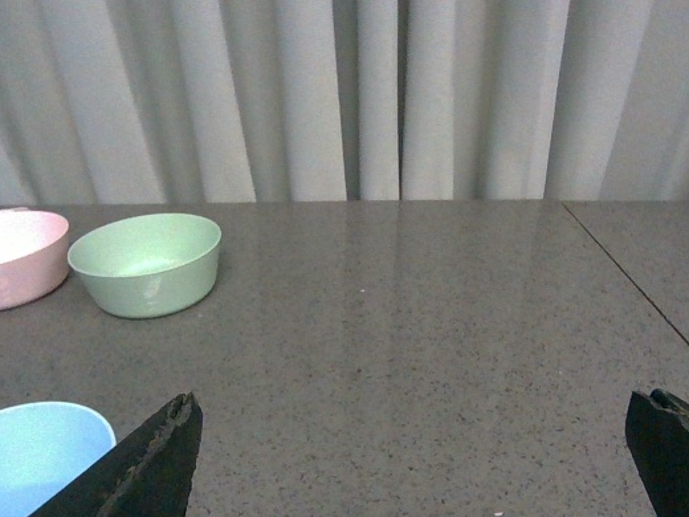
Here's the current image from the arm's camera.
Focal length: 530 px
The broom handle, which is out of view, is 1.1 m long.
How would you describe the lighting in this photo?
Soft and fairly even

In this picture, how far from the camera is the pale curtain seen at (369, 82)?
0.588 m

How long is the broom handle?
1.1 m

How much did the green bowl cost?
The photo can't tell me that.

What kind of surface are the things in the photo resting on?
They are resting on a flat, grey-brown speckled surface.

